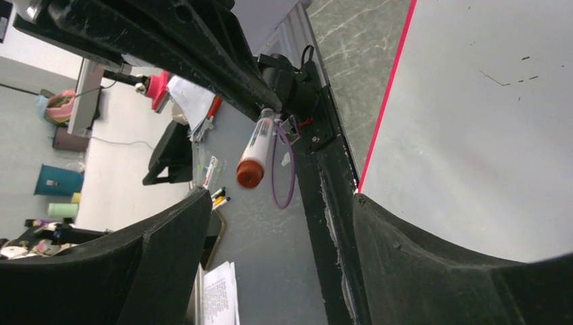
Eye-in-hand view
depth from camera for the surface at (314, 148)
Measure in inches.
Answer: I'd say 21.3 in.
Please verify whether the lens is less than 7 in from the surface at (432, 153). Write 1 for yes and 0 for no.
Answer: 0
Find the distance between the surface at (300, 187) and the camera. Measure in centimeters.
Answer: 55.3 cm from the camera.
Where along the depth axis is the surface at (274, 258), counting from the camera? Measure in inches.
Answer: About 22.4 in from the camera.
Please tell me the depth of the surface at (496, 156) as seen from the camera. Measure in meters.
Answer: 0.218 m, roughly.
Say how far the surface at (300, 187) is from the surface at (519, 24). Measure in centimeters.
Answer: ~41.3 cm
